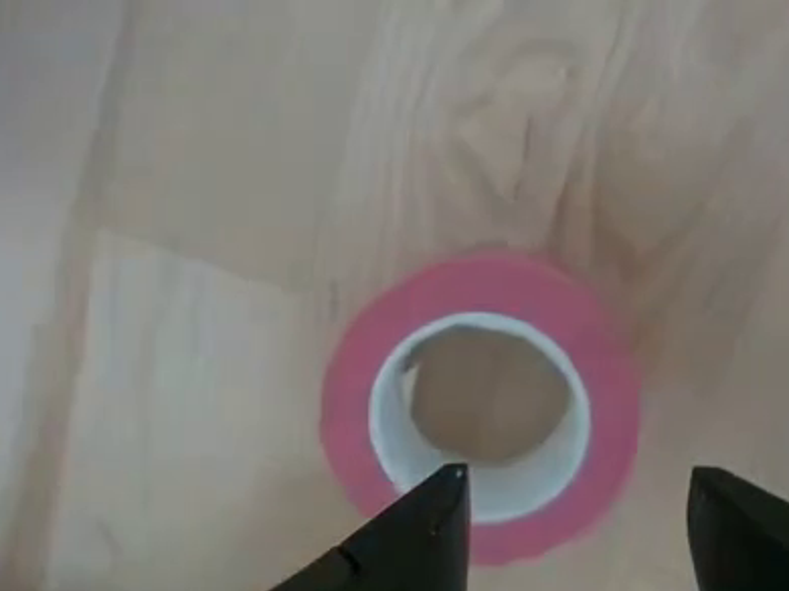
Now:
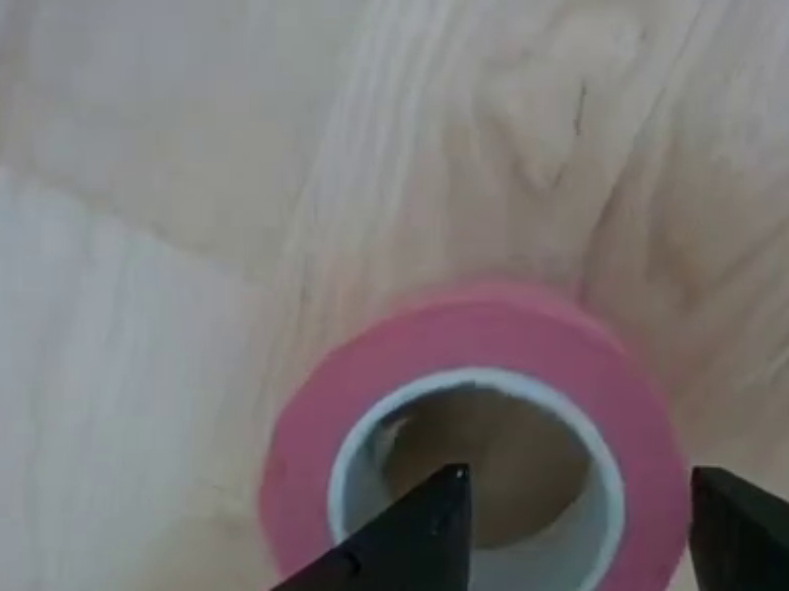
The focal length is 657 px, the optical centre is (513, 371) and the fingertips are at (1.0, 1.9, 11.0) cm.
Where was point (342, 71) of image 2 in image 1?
[347, 129]
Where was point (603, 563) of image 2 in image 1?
[580, 458]
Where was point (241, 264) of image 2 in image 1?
[284, 279]
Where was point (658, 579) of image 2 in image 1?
[620, 470]
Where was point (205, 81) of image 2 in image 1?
[248, 148]
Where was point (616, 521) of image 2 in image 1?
[584, 426]
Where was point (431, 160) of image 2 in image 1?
[421, 188]
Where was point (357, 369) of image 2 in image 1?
[378, 333]
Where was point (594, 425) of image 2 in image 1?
[565, 353]
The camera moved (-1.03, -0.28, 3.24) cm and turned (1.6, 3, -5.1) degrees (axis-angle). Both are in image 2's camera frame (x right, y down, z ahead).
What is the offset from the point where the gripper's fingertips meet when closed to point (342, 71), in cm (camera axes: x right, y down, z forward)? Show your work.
Same point in image 1: (347, 129)
Lens distortion: small
Corrected for the turn = (347, 129) rotated by (-1.6, -3, 5.1) degrees = (333, 131)
Parallax in y = 131 - 71 = 60 px
Pixels from centre = 131 - 371 = -240 px
Depth = (focal length · move down - pixels from centre · move ahead) / parallax = (657 · (-0.28) - (-240) · 3.24) / 60 = (-183.96 - (-777.6)) / 60 = 593.64 / 60 = 9.9 cm
Right of the camera = (x - centre x) · depth / focal length = (342 - 513) · 9.9 / 657 = -2.6 cm
Down from the camera = (y - centre y) · depth / focal length = (71 - 371) · 9.9 / 657 = -4.5 cm
Offset = (right, down, depth) - fingertips = (-2.6, -4.5, 9.9) - (1.0, 1.9, 11.0) = (-3.6, -6.4, -1.1) cm
Would the fingertips close on that exact spot? no
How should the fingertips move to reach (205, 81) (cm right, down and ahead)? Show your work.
Same point in image 1: (248, 148)
Lens distortion: small
Corrected for the turn = (248, 148) rotated by (-1.6, -3, 5.1) degrees = (230, 139)
Parallax in y = 139 - 81 = 58 px
Pixels from centre = 139 - 371 = -232 px
Depth = (focal length · move down - pixels from centre · move ahead) / parallax = (657 · (-0.28) - (-232) · 3.24) / 58 = (-183.96 - (-751.68)) / 58 = 567.72 / 58 = 9.8 cm
Right of the camera = (x - centre x) · depth / focal length = (205 - 513) · 9.8 / 657 = -4.6 cm
Down from the camera = (y - centre y) · depth / focal length = (81 - 371) · 9.8 / 657 = -4.3 cm
Offset = (right, down, depth) - fingertips = (-4.6, -4.3, 9.8) - (1.0, 1.9, 11.0) = (-5.6, -6.2, -1.2) cm
Would the fingertips close on that exact spot? no
